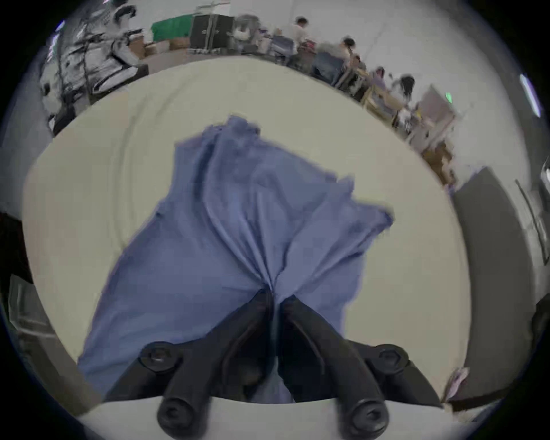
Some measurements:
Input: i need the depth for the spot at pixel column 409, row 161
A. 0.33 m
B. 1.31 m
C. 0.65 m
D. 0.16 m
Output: C. 0.65 m
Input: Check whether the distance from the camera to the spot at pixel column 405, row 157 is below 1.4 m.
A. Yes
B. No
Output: A. Yes
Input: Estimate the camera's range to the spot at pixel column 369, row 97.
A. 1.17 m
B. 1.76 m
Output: B. 1.76 m
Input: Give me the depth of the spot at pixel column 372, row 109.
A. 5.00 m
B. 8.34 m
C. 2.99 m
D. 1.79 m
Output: D. 1.79 m
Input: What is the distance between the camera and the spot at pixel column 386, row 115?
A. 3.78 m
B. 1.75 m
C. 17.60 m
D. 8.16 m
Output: B. 1.75 m
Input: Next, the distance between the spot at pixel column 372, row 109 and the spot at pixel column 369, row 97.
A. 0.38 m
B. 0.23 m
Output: B. 0.23 m
